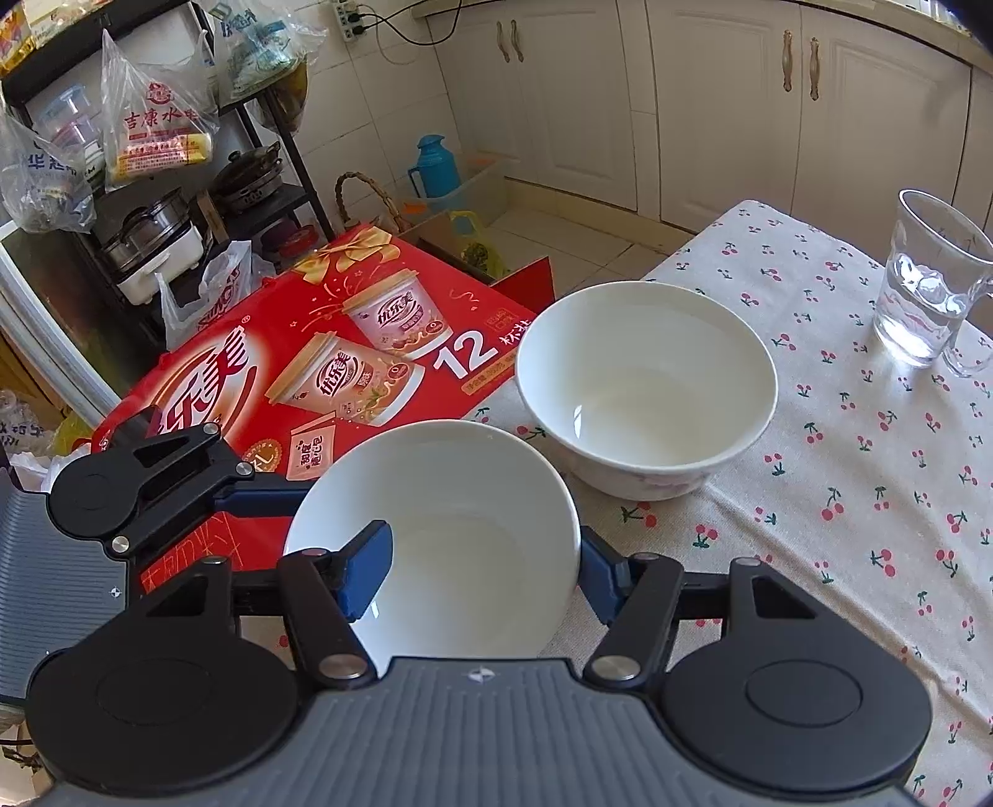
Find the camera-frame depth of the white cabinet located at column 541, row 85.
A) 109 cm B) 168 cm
A)

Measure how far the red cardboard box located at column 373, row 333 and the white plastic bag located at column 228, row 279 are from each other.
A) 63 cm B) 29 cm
A)

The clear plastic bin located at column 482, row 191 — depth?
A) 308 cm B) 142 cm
B)

